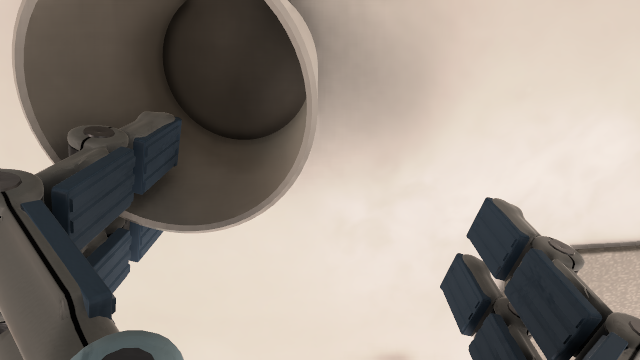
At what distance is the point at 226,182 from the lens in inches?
5.74

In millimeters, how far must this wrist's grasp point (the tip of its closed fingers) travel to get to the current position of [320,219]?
75

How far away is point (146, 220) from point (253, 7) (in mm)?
110

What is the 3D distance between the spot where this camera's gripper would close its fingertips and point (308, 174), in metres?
0.064

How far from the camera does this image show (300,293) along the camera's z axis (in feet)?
0.812

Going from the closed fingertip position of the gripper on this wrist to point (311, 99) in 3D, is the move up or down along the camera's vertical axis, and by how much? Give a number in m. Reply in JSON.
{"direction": "up", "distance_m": 0.034}

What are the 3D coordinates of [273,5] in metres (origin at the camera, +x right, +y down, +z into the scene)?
(-0.012, -0.043, 0.090)

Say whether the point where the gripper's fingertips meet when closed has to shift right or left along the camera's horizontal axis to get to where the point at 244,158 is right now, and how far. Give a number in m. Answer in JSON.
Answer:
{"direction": "left", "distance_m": 0.037}

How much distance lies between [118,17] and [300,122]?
7.6 centimetres

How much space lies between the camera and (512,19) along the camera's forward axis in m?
0.174

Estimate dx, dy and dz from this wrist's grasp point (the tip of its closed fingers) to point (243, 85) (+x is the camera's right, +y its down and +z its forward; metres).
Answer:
(-0.040, -0.060, 0.035)

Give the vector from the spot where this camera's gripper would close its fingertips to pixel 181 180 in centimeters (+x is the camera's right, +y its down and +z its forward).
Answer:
(-5.6, -1.2, -0.5)

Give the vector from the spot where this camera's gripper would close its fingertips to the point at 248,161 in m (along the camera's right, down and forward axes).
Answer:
(-0.034, -0.021, 0.015)

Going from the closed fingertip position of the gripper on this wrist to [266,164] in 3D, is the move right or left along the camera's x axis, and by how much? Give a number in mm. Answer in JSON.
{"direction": "left", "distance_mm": 24}

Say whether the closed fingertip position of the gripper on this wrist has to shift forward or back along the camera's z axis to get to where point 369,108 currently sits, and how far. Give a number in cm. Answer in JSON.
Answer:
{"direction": "forward", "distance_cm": 4.5}

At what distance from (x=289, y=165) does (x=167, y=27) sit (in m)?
0.109

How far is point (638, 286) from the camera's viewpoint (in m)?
0.231

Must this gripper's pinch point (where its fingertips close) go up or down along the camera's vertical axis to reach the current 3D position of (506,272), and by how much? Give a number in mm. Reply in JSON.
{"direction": "down", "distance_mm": 20}

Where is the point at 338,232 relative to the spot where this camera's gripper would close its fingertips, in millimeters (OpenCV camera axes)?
(10, 21, 78)

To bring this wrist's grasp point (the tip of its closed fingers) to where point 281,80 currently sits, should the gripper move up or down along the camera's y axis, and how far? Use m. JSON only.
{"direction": "up", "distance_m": 0.062}
